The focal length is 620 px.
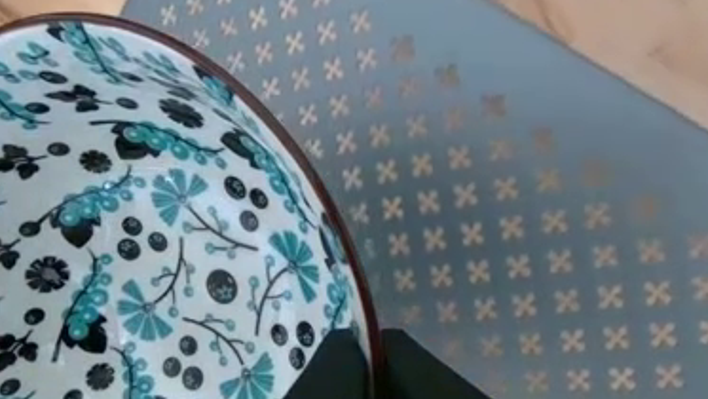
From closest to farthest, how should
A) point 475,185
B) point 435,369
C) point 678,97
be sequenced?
point 435,369, point 475,185, point 678,97

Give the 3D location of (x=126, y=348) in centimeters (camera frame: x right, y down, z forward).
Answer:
(-5.9, 3.8, 15.2)

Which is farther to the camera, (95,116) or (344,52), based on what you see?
(344,52)

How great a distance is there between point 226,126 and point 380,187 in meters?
0.071

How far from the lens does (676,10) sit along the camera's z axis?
0.979 feet

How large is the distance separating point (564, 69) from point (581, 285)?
0.192 feet

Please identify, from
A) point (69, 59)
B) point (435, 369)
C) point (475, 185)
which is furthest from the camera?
point (475, 185)

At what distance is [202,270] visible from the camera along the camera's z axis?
15.0 cm

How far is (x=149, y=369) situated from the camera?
5.93 inches

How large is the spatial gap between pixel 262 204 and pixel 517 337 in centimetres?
8.7

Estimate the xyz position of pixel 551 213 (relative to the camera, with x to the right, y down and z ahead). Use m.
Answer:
(0.054, 0.004, 0.173)

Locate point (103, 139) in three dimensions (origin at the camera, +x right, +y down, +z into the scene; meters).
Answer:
(-0.058, -0.014, 0.141)

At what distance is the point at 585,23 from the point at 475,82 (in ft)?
0.536

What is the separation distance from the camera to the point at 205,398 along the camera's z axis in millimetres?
147

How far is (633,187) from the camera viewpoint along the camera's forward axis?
0.542ft

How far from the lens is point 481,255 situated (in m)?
0.180

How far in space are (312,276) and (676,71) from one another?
0.791 ft

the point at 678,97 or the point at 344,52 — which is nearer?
the point at 344,52

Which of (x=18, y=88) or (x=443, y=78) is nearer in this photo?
(x=18, y=88)

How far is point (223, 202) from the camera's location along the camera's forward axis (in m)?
0.145

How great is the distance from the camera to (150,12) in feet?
0.714

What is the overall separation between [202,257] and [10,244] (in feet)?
0.154

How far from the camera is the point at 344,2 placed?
191 mm
